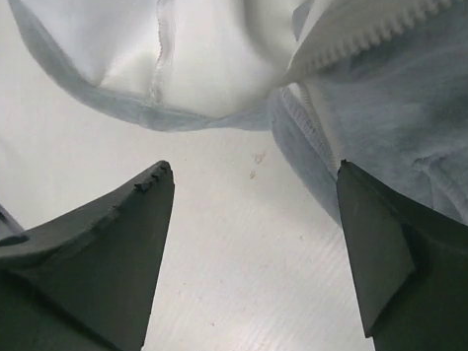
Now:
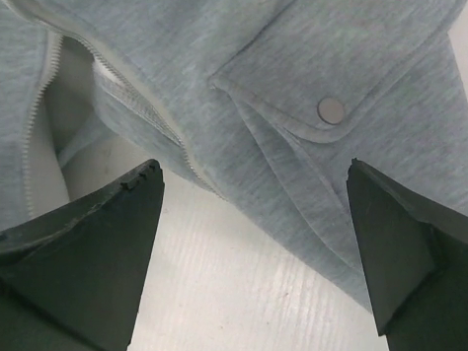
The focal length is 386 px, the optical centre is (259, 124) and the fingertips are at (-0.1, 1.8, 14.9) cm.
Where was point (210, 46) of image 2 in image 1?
[432, 125]
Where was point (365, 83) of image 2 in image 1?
out of view
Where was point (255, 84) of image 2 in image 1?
out of view
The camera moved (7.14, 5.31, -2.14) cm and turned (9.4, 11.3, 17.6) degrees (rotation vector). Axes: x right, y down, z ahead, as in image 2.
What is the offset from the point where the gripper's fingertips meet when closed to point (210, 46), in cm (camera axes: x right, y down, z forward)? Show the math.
Match in image 1: (432, 125)
Lens distortion: small
With the camera's turn undone = (432, 125) rotated by (-9.4, -11.3, -17.6) degrees = (351, 148)
Parallax in x = 351 - 210 = 141 px
Pixels from centre = 351 - 259 = 92 px
Depth = (focal length * move right - pixels from centre * move ahead) / parallax = (386 * 7.14 - 92 * (-2.14)) / 141 = (2756.04 - (-196.88)) / 141 = 2952.92 / 141 = 20.9 cm
Right of the camera = (x - centre x) * depth / focal length = (210 - 259) * 20.9 / 386 = -2.7 cm
Down from the camera = (y - centre y) * depth / focal length = (46 - 124) * 20.9 / 386 = -4.2 cm
Offset = (right, down, depth) - fingertips = (-2.7, -4.2, 20.9) - (-0.1, 1.8, 14.9) = (-2.6, -6.0, 6.0) cm
Between the fingers? no
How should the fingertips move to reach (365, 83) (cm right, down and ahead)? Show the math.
Match in image 1: out of view, so can't triangulate
Depth: about 21.6 cm
Right of the camera = (x - centre x) * depth / focal length = (365 - 259) * 21.6 / 386 = 5.9 cm
Down from the camera = (y - centre y) * depth / focal length = (83 - 124) * 21.6 / 386 = -2.3 cm
Offset = (right, down, depth) - fingertips = (5.9, -2.3, 21.6) - (-0.1, 1.8, 14.9) = (6.0, -4.1, 6.7) cm
Between the fingers? no
